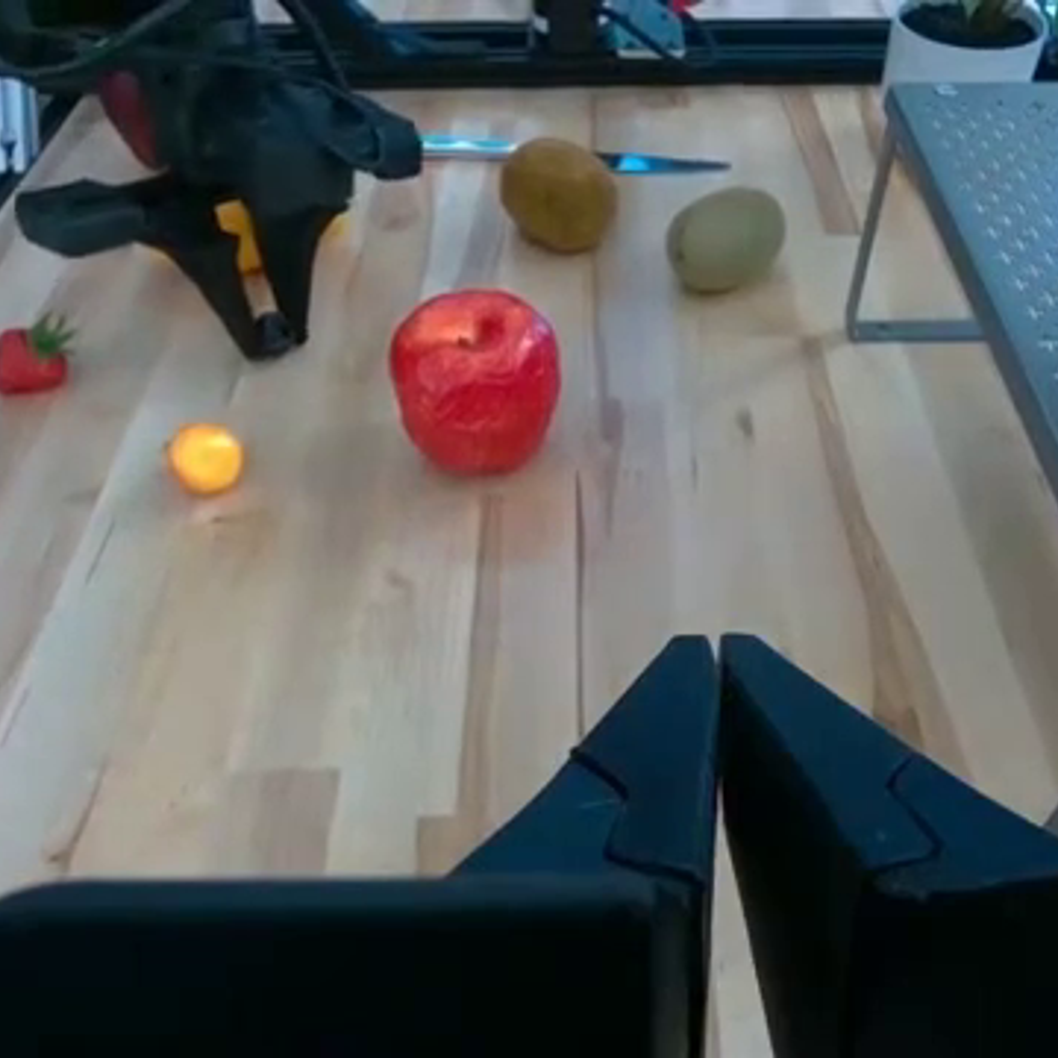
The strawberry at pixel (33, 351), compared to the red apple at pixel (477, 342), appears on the left side in the image.
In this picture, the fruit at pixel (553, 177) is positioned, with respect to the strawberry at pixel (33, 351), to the right.
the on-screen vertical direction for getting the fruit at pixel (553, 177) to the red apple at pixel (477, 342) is down
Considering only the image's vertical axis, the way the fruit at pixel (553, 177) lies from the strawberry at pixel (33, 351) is up.
